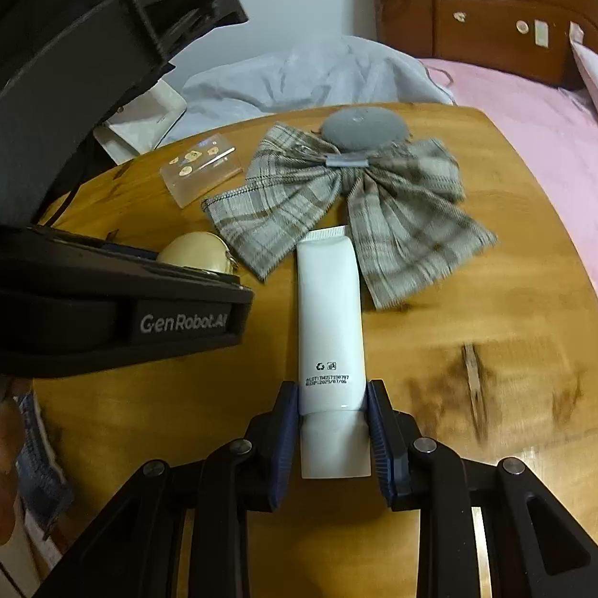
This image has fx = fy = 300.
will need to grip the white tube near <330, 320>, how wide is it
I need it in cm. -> 2.7 cm
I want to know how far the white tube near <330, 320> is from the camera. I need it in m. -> 0.125 m
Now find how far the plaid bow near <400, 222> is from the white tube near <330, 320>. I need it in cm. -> 6.5 cm
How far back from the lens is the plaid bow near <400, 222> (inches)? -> 5.8 in
